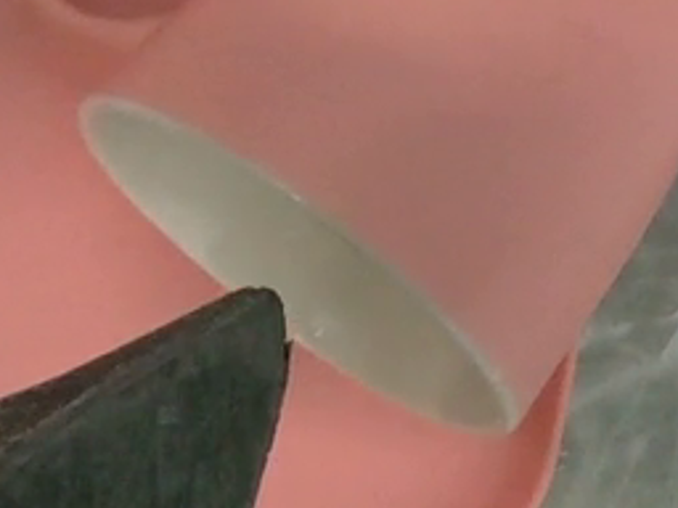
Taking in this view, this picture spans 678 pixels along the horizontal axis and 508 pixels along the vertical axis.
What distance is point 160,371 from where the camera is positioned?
4.90 inches

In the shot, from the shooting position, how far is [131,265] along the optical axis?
0.226 meters

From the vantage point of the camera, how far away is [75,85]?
22.3cm

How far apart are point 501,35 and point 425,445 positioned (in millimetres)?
109

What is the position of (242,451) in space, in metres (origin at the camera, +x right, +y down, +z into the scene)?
(-0.010, 0.023, 0.144)

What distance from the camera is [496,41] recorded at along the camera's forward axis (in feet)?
0.506

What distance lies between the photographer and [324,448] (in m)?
0.235

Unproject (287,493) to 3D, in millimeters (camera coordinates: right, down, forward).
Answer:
(-8, 45, 233)

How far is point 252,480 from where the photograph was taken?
0.148 meters

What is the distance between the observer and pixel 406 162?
0.490 ft

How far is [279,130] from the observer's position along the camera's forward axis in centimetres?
15.1

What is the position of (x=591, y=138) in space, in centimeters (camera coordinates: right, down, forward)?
(3.5, -1.6, 15.8)

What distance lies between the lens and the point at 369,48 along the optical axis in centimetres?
15.4

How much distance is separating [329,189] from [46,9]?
95 mm

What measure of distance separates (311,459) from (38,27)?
93mm
